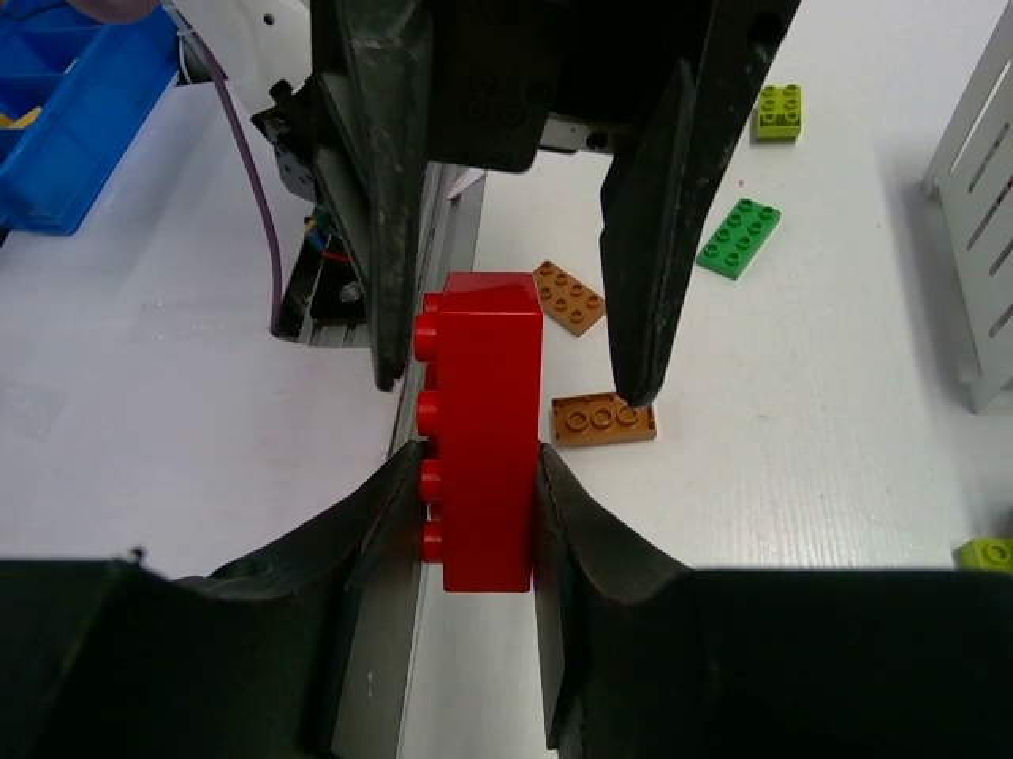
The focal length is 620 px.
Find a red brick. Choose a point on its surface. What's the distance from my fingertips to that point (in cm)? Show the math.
Where the fingertips would meet: pixel (480, 457), depth ≈ 14.9 cm
Red brick: pixel (483, 380), depth ≈ 11.6 cm
Forward = object depth − fingertip depth = 11.6 − 14.9 = -3.3 cm
Right of the fingertips ≈ 0.2 cm
Down from the fingertips ≈ -1.8 cm
Distance = √(forward² + right² + down²) = √((-3.3)² + 0.2² + (-1.8)²) = 3.8 cm
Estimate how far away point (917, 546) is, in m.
0.33
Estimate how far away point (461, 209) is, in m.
0.54
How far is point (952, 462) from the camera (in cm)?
34.5
